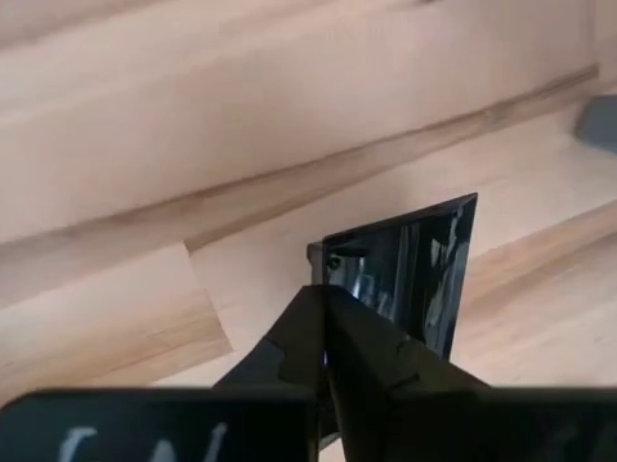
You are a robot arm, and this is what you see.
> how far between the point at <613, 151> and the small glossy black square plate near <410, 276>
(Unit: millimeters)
100
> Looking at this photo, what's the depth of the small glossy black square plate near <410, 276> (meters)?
0.125
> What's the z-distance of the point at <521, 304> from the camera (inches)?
6.9
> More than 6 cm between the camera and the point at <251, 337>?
yes
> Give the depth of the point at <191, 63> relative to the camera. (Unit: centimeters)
12.0
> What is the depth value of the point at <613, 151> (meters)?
0.160
